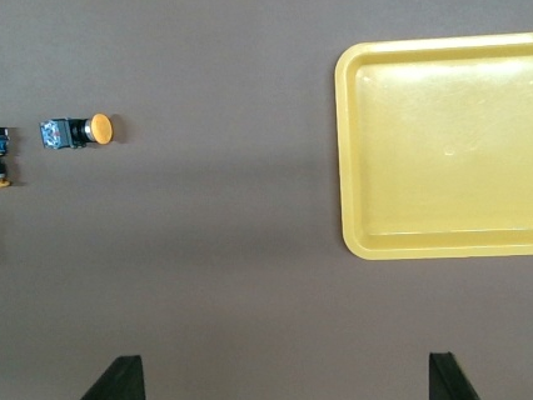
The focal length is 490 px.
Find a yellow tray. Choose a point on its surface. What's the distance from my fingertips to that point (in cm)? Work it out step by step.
Where the fingertips would meet: at (287, 363), depth ≈ 16.4 cm
Yellow tray: at (482, 141), depth ≈ 59.8 cm
Forward = object depth - fingertip depth = 59.8 - 16.4 = 43.4 cm
Right of the fingertips ≈ 21.2 cm
Down from the fingertips ≈ -11.6 cm
Distance = sqrt(forward^2 + right^2 + down^2) = sqrt(43.4^2 + 21.2^2 + (-11.6)^2) = 49.7 cm
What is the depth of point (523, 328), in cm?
64.2
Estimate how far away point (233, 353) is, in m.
0.678
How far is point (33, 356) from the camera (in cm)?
70.2
